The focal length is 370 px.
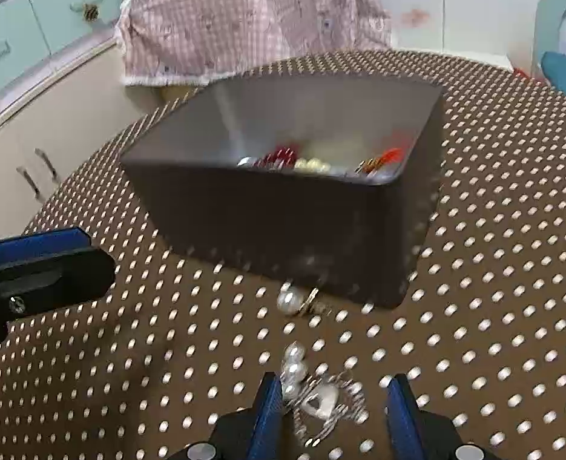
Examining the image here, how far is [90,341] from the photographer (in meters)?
0.19

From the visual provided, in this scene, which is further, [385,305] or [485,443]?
[385,305]

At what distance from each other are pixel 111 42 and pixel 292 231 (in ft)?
3.73

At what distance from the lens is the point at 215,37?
3.027ft

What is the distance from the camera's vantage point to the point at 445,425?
0.08 metres

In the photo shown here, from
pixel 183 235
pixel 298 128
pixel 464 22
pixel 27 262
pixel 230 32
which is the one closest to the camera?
pixel 27 262

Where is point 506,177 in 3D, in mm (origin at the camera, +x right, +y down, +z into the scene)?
(140, -39, 207)

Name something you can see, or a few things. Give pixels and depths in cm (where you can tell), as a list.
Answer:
- pink checked cloth (261, 12): 81.0 cm
- red cord (282, 157)
- round brown dotted table (546, 321): 13.0 cm
- pearl earring (295, 301): 16.4 cm
- dark metal box (286, 224): 14.8 cm

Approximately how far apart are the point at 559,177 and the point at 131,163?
25.3 centimetres

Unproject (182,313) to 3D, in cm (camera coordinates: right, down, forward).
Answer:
(-5.2, 4.1, 18.4)

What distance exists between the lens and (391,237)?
128mm

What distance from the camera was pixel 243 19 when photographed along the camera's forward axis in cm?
84.8

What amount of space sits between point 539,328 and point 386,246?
0.08 m

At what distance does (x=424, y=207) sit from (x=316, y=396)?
96mm

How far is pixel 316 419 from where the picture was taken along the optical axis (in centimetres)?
12.8

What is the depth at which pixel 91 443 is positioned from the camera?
140mm

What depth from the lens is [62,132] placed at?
0.86m

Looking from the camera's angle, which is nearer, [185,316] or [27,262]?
[27,262]
